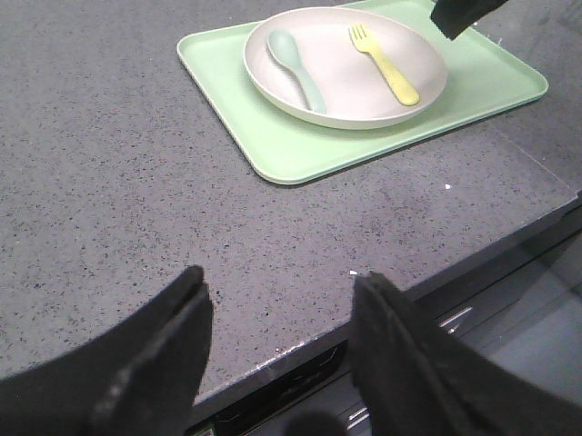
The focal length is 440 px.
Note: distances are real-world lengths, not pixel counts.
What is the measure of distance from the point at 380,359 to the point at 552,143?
1.473ft

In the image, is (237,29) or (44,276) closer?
(44,276)

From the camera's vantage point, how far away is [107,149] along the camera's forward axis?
1.360ft

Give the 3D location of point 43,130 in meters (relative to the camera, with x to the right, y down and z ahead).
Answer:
(-0.235, -0.064, 0.426)

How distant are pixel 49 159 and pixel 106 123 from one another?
0.06 meters

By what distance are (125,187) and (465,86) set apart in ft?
1.27

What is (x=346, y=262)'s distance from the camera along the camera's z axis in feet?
1.15

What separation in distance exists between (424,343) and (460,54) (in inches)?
21.90

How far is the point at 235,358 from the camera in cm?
29.5

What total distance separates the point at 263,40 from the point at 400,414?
1.594 feet

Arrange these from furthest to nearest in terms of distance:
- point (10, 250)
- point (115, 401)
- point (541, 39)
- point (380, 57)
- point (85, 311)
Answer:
point (541, 39), point (380, 57), point (10, 250), point (85, 311), point (115, 401)

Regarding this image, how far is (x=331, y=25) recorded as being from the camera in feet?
1.86

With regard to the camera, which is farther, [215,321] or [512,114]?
[512,114]

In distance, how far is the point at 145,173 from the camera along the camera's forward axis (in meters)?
0.40

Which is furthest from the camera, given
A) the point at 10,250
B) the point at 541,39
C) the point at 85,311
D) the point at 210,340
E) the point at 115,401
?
the point at 541,39

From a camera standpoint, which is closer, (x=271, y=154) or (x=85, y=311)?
(x=85, y=311)

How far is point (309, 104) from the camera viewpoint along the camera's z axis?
450 mm

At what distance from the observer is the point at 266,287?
331 millimetres

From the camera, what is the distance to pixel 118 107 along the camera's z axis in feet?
1.50

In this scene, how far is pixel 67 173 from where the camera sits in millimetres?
392

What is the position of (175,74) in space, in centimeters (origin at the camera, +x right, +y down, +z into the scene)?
(-13.0, -13.7, 49.9)

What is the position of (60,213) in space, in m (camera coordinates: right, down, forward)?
(-0.187, 0.013, 0.363)

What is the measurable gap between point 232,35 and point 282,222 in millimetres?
293
